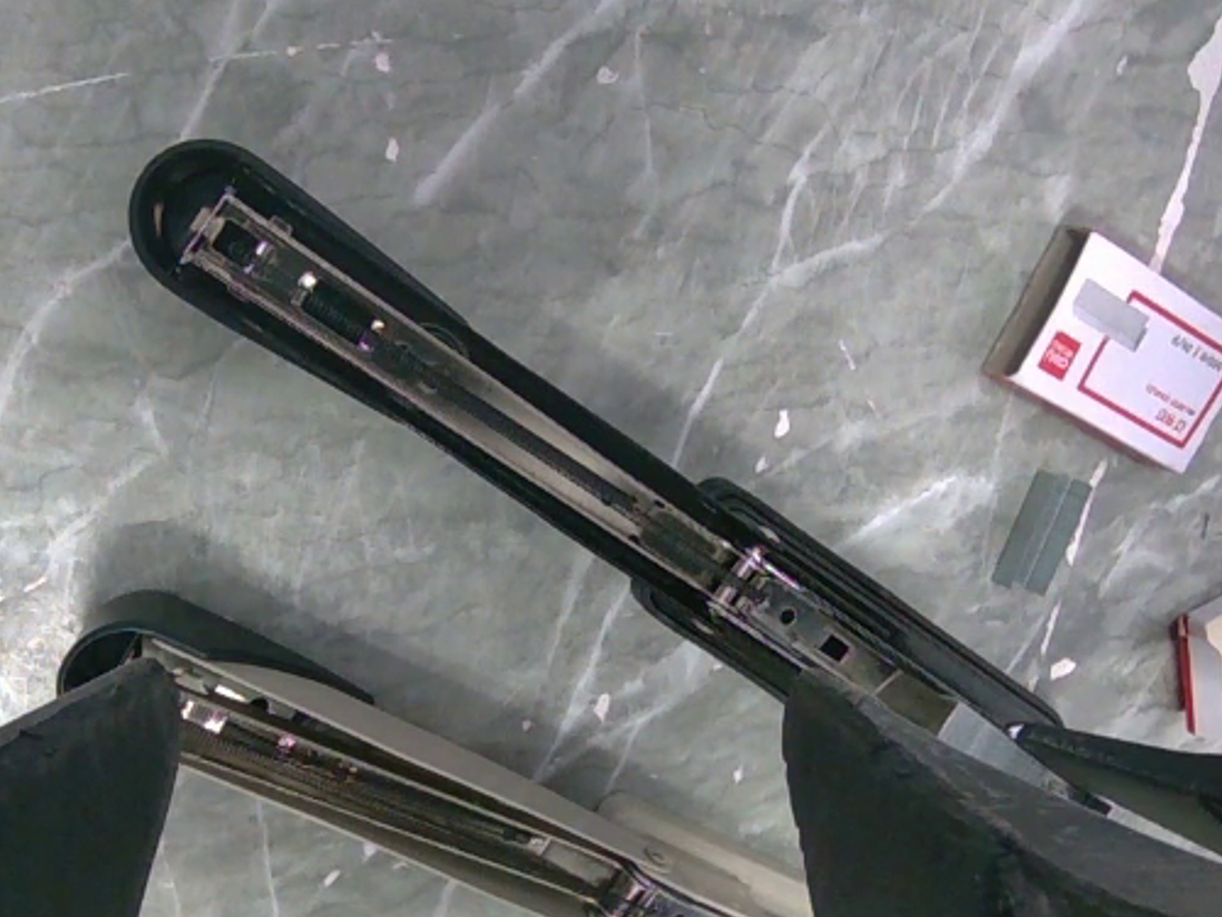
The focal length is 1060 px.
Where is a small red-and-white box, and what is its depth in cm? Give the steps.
Location: (1115, 350)
Edge pixels: (1082, 421), (1165, 283)
Size in the image = √((1165 − 1082)² + (421 − 283)²) = 161 px
True size ≈ 3.8 cm
Distance from the camera = focal length × true size / size in the image = 1060 × 3.8 / 161 = 25.0 cm
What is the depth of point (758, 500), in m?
0.255
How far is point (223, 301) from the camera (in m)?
0.194
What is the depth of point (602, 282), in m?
0.229
